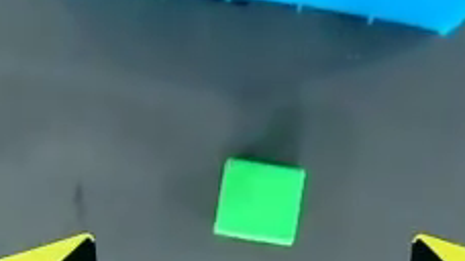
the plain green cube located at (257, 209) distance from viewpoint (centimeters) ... 15.9
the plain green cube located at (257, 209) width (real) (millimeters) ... 31
